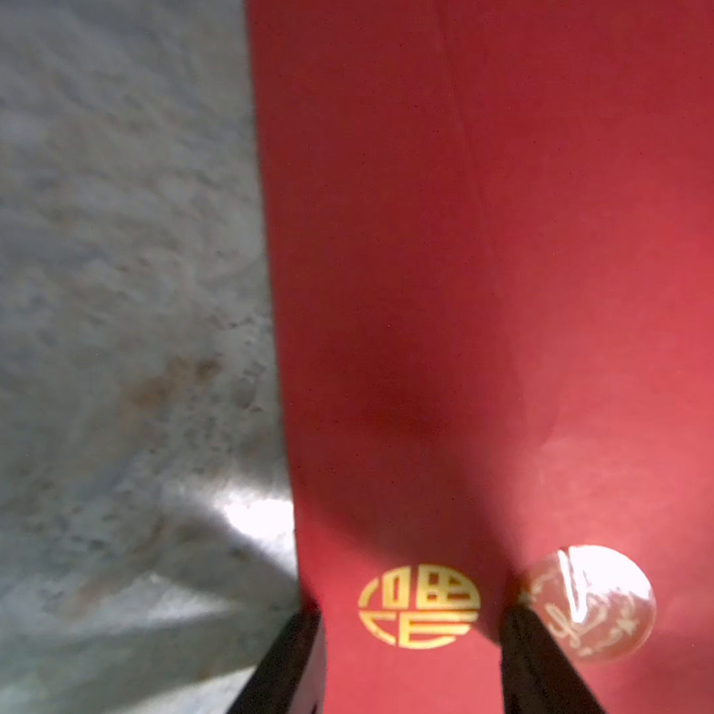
whats the distance gripper tips -> the red envelope at pixel (661,219)
Answer: approx. 3.4 in
